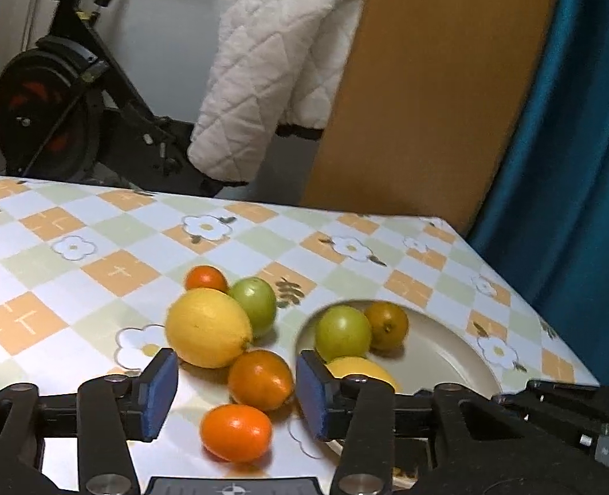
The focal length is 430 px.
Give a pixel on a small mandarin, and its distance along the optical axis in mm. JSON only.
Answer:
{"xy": [236, 432], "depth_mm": 234}

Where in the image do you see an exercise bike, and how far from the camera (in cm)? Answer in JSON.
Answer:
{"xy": [73, 100], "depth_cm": 103.0}

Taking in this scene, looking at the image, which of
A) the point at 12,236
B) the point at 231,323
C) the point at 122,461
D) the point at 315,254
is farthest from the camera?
the point at 315,254

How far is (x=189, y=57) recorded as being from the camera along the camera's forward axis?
1251 millimetres

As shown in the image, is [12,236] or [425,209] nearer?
[12,236]

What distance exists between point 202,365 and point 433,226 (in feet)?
1.71

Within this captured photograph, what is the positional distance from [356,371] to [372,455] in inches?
8.15

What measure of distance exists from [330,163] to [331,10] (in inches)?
13.44

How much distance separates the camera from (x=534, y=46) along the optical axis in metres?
0.59

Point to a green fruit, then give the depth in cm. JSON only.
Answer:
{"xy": [255, 305], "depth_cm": 32.6}

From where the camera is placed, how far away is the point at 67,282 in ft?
1.07

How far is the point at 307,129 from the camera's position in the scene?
90.7 cm

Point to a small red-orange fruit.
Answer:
(206, 279)

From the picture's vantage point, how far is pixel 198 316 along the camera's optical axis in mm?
280

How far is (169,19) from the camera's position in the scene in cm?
120.0

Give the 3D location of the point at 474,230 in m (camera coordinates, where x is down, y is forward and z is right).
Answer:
(-0.034, 0.762, 0.321)

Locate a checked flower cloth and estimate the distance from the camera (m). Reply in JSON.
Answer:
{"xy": [16, 272], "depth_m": 0.312}

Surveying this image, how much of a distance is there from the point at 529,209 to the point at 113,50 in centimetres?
132.0

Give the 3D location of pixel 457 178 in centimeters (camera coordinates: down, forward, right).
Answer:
(-12.2, 72.4, 27.5)

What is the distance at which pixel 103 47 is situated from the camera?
100.2cm

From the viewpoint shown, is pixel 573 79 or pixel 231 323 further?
pixel 573 79

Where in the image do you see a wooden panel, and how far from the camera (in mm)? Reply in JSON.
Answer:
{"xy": [446, 43], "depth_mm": 620}

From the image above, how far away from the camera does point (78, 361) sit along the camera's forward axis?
265mm
